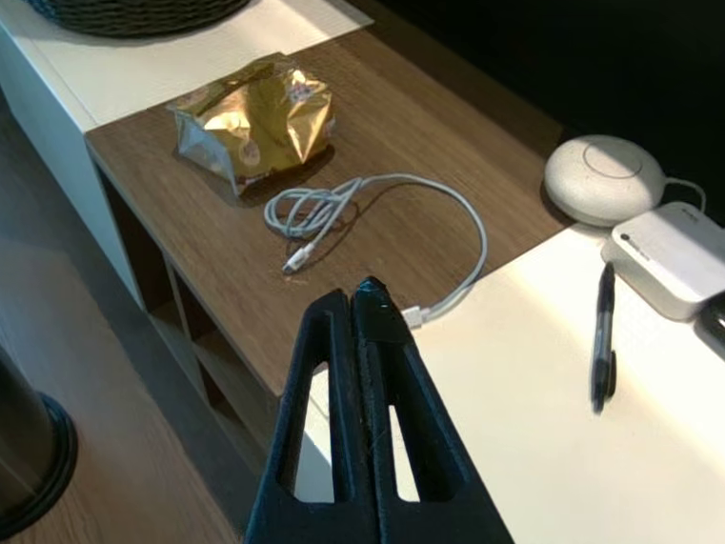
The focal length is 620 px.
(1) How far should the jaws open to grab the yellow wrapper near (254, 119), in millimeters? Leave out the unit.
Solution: 102
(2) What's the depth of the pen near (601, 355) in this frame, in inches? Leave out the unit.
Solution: 18.1
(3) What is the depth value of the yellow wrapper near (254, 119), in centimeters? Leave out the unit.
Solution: 54.7
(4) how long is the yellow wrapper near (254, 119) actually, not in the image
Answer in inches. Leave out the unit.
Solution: 5.8
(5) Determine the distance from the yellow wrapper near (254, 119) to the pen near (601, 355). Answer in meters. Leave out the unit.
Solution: 0.350
